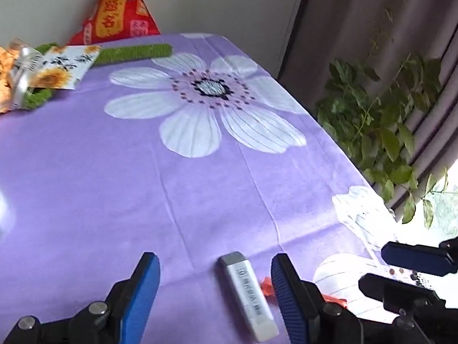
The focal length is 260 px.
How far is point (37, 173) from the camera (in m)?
0.190
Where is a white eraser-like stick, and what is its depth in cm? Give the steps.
Location: (248, 294)
Edge pixels: (236, 302), (261, 290)
Size in the image = sqrt((261 - 236)^2 + (302 - 290)^2) = 28 px
Real size ≈ 1.7 cm
Depth = focal length * real size / size in the image = 260 * 1.7 / 28 = 15.8 cm
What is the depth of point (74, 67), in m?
0.260
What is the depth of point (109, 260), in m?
0.159
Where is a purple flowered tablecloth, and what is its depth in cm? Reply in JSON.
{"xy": [175, 180], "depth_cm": 20.9}
